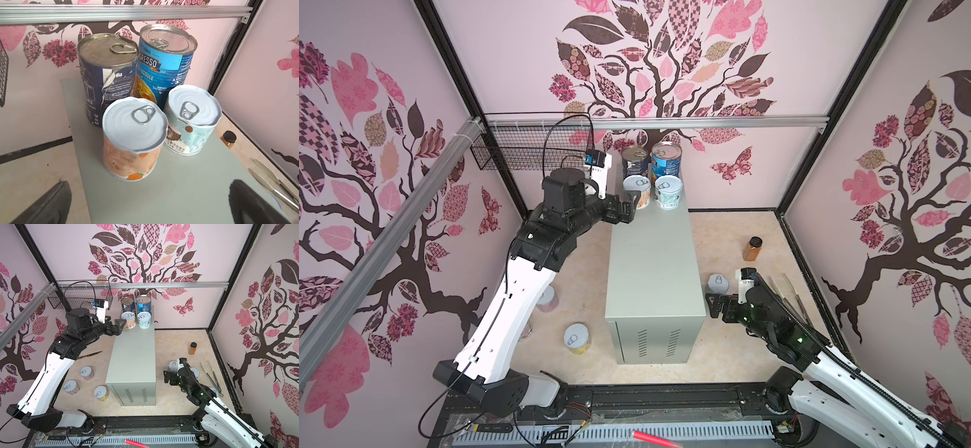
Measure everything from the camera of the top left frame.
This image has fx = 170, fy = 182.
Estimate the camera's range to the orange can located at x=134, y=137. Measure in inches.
6.9 inches
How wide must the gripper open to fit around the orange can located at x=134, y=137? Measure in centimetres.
6.5 centimetres
